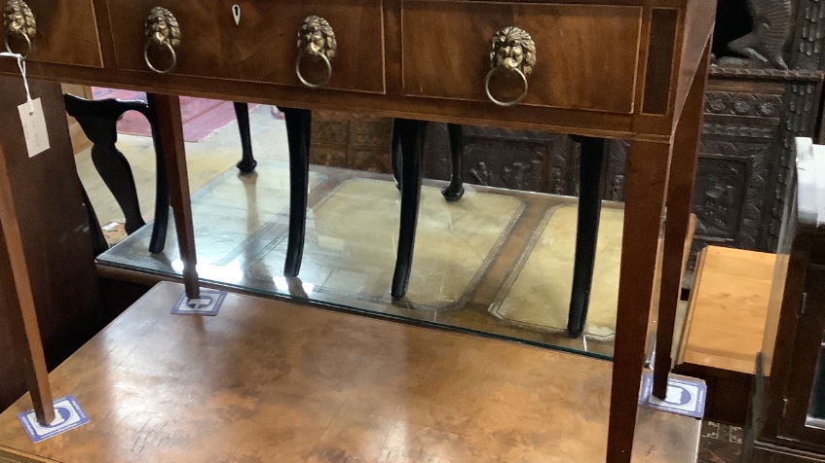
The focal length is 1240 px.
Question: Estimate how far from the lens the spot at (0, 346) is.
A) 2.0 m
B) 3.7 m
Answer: A

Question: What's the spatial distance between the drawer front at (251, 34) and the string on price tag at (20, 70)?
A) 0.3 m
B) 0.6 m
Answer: A

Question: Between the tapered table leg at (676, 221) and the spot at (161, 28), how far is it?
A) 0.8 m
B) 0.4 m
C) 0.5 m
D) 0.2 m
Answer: A

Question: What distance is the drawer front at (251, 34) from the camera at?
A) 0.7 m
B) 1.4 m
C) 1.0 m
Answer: B

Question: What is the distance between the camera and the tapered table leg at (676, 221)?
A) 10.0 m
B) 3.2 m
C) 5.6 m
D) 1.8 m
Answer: D

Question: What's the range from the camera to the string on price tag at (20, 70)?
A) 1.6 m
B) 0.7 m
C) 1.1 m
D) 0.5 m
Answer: A

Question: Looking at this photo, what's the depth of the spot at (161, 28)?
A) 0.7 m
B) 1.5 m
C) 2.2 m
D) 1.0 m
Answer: B

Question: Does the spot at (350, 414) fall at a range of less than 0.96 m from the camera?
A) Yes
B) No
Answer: B

